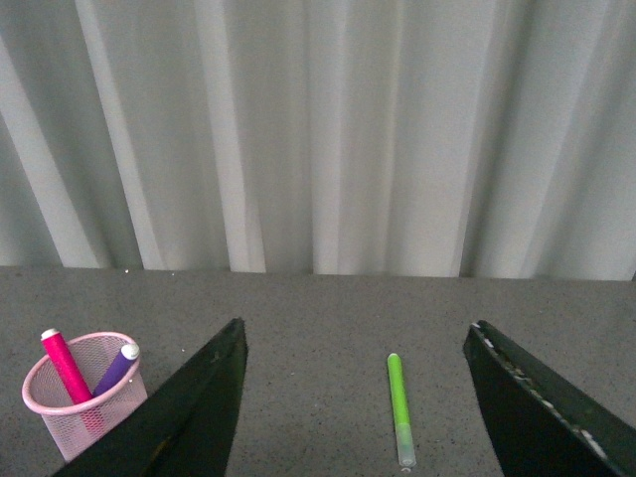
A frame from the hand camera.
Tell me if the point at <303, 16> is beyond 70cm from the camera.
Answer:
Nope
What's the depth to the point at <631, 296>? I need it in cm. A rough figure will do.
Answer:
Around 60cm
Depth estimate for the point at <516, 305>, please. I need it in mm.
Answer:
Around 579mm
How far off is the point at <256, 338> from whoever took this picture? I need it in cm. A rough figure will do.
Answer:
Around 52cm
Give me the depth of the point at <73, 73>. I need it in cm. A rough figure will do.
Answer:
Around 55cm
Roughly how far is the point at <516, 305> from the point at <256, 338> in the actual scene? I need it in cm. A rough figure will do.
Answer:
Around 38cm
